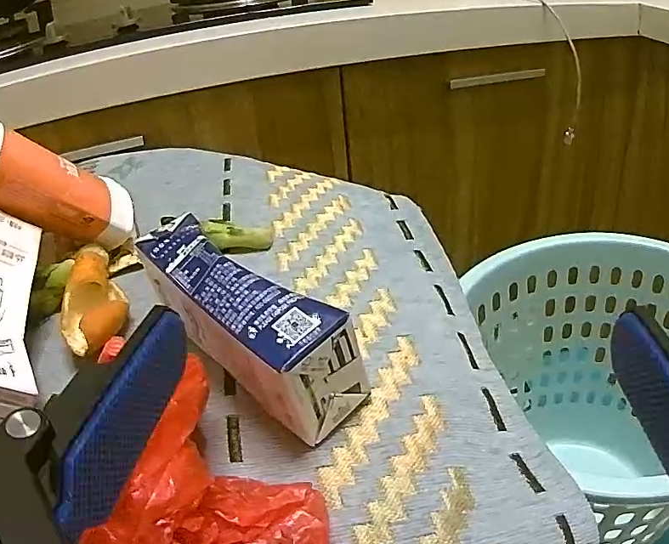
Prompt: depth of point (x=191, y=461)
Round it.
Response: The camera is 18 cm from point (x=191, y=461).

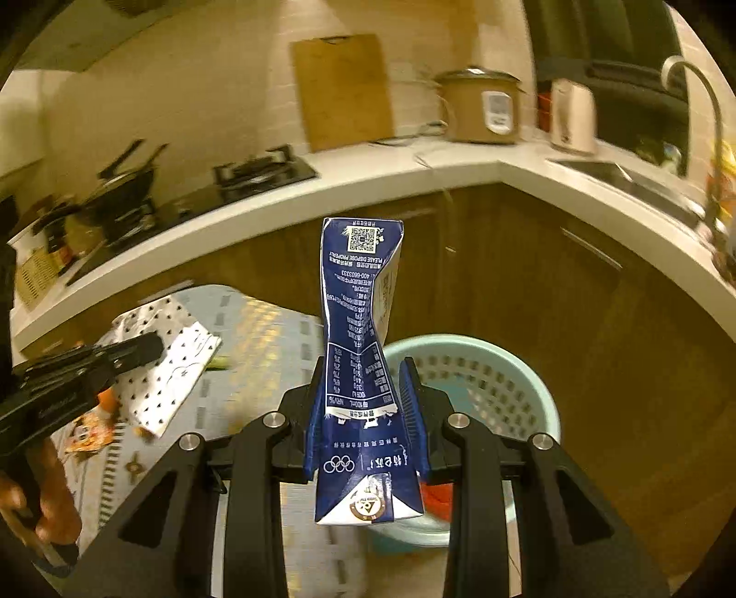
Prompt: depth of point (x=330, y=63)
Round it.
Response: The camera is 73 cm from point (x=330, y=63).

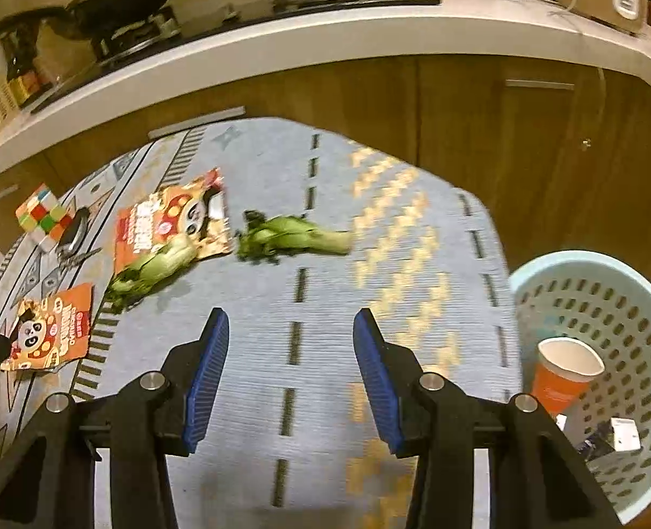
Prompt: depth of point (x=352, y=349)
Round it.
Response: The camera is 18 cm from point (x=352, y=349).

